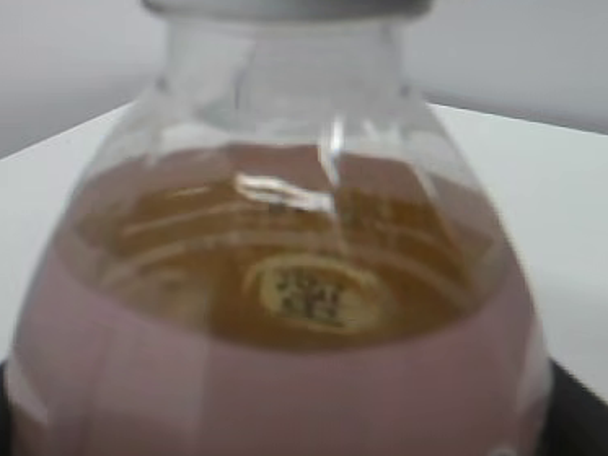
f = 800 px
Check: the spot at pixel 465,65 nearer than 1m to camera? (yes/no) yes
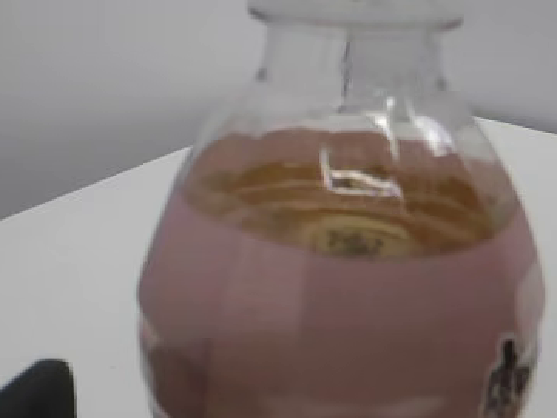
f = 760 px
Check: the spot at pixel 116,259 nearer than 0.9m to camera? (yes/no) yes
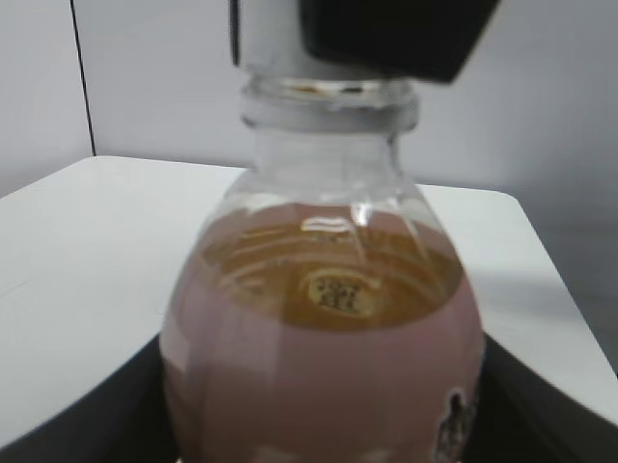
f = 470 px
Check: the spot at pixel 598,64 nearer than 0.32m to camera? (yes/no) no
